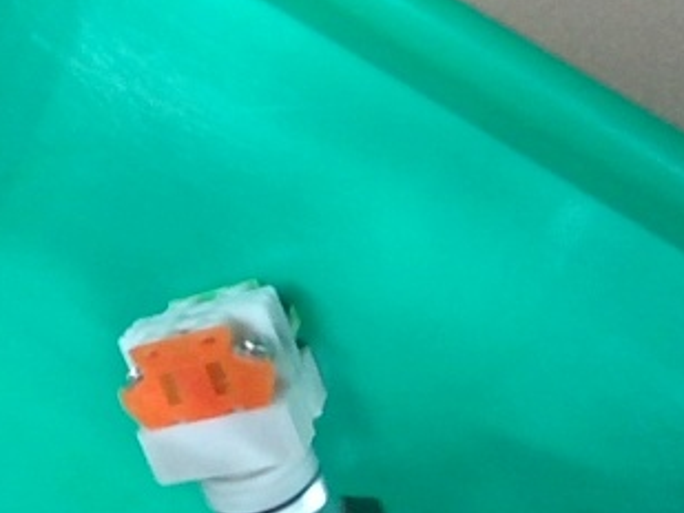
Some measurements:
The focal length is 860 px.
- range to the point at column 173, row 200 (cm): 20
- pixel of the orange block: column 220, row 405
